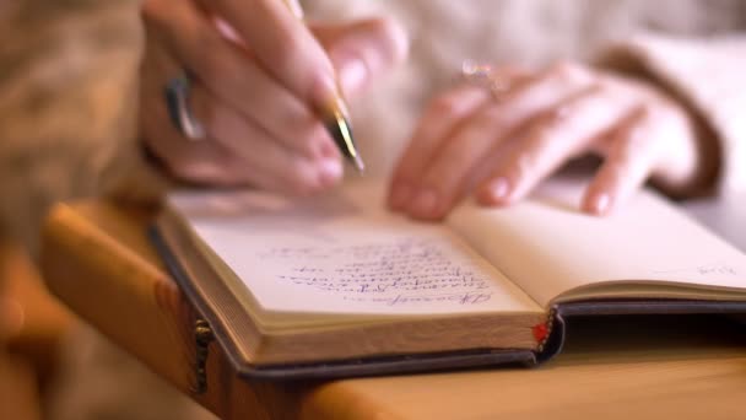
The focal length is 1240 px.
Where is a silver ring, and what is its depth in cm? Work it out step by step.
Pixel: (183, 108)
Opposite edges: (172, 79), (195, 140)
Span in pixels = √((195 - 172)² + (140 - 79)²) = 65 px
Physical span ≈ 2.3 cm
Depth = focal length · physical span / span in pixels = 1240 · 2.3 / 65 = 43.9 cm
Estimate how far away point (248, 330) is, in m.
0.32
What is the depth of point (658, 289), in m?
0.33
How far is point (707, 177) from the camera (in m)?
0.50
